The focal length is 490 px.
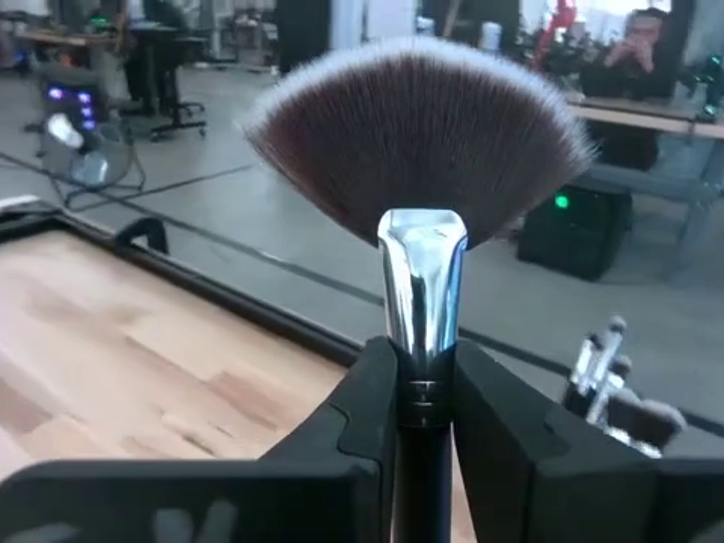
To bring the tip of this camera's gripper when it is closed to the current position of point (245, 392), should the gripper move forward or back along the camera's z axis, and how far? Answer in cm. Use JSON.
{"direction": "forward", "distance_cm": 32.5}

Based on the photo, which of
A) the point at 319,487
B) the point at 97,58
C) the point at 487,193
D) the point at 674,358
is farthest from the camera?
the point at 97,58

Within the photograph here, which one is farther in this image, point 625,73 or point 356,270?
point 625,73

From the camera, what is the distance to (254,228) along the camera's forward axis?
2.961m

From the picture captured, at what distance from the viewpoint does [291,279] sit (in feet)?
7.899

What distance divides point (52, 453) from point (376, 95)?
1.278 ft

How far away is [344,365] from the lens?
47.5cm

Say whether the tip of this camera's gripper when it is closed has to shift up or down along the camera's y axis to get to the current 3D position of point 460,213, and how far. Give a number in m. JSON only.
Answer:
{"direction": "up", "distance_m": 0.032}

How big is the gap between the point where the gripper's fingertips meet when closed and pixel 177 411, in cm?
35.9

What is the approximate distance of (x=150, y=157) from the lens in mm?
4005

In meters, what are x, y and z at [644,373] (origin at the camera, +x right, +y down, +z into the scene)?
(1.111, 0.400, 1.881)

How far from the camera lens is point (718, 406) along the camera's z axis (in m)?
1.727

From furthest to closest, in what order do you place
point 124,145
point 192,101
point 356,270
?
1. point 192,101
2. point 124,145
3. point 356,270

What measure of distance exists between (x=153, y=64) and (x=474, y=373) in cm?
504.1

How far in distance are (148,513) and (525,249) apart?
290.4 centimetres

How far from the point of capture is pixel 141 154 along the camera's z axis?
4.030 m

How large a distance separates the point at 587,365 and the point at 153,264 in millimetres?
513

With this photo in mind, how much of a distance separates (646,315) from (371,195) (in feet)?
8.413

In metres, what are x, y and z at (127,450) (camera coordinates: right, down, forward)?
(-0.176, 0.134, 0.371)

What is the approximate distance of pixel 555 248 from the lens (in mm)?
2671

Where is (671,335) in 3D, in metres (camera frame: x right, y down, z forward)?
(1.386, 0.287, 2.138)

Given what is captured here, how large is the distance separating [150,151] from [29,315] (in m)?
4.028

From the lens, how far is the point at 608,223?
247.4 centimetres

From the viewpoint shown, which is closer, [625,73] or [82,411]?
[82,411]

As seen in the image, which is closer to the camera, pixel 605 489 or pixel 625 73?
pixel 605 489

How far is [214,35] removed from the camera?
494.8 centimetres

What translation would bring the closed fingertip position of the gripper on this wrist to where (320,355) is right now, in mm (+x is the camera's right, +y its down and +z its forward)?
(-54, 64, 381)
